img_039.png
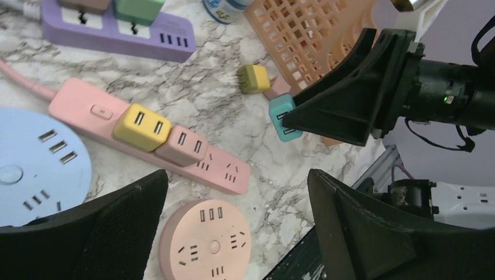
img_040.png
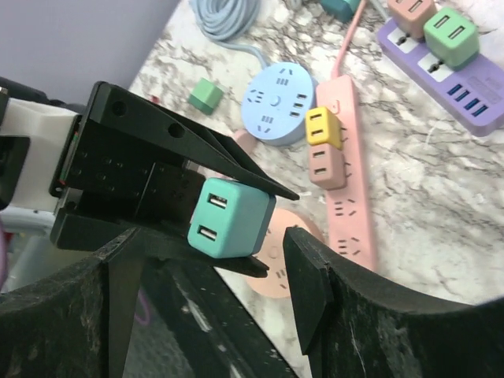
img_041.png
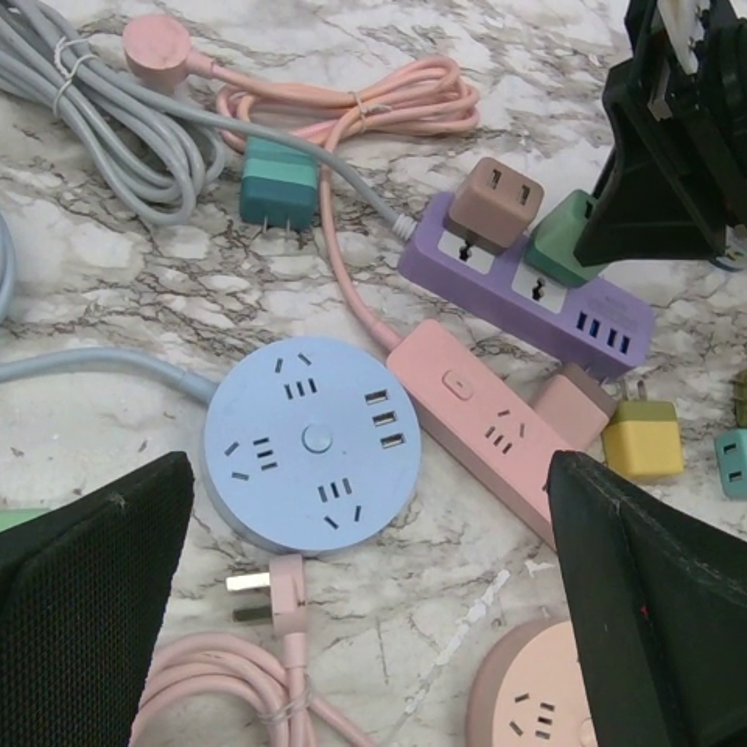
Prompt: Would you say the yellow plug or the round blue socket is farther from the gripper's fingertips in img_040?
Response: round blue socket

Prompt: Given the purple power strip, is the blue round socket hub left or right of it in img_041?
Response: left

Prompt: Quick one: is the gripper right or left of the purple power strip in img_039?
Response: right

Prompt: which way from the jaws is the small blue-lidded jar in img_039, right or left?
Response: left

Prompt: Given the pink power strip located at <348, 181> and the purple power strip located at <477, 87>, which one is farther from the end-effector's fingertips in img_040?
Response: purple power strip

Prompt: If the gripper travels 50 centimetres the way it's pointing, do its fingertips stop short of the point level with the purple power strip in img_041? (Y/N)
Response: N

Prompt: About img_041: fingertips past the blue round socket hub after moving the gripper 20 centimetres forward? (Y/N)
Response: Y

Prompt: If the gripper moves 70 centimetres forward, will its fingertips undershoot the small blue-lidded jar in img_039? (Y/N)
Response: N

